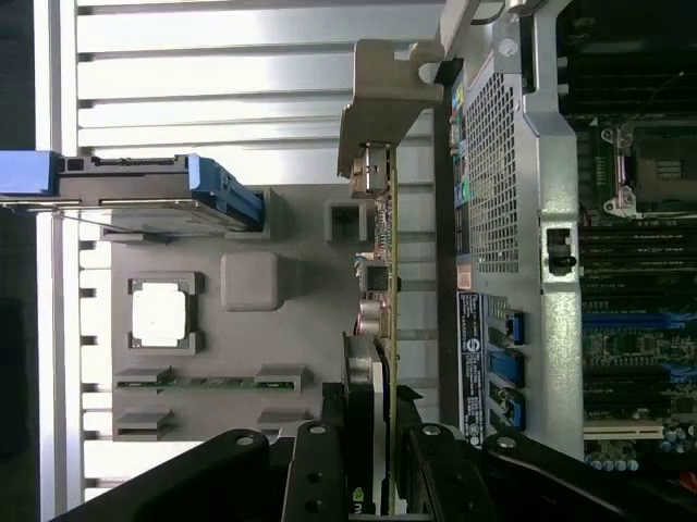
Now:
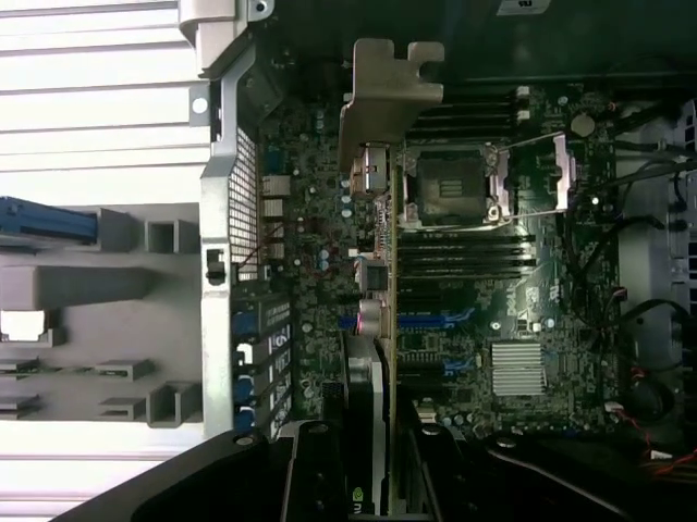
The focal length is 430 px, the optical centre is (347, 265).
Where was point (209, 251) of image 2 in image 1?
[550, 231]
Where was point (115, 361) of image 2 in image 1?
[274, 371]
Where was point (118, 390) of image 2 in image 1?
[271, 405]
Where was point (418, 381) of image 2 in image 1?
[631, 388]
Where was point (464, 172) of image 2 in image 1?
[683, 152]
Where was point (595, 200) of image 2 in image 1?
out of view
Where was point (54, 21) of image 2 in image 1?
out of view
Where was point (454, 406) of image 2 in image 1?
[674, 417]
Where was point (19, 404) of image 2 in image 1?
[158, 422]
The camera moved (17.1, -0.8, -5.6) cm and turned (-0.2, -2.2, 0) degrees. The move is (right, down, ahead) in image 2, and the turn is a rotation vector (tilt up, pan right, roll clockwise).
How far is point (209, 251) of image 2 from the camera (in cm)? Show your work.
In image 1: (550, 231)
Lens distortion: small
Without the rotation = (550, 231) rotated by (0.2, 2.2, 0) degrees = (571, 229)
Disparity in x = 571 - 209 = 362 px
Pixels from centre = 571 - 347 = 224 px
Depth = (focal length * move right - pixels from centre * move ahead) / disparity = (430 * 17.1 - 224 * (-5.6)) / 362 = (7353 - (-1254.4)) / 362 = 8607.4 / 362 = 23.8 cm
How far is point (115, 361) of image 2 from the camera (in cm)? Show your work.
In image 1: (274, 371)
Lens distortion: small
Without the rotation = (274, 371) rotated by (0.2, 2.2, 0) degrees = (291, 369)
Disparity in x = 291 - 115 = 176 px
Pixels from centre = 291 - 347 = -56 px
Depth = (focal length * move right - pixels from centre * move ahead) / disparity = (430 * 17.1 - (-56) * (-5.6)) / 176 = (7353 - 313.6) / 176 = 7039.4 / 176 = 40.0 cm
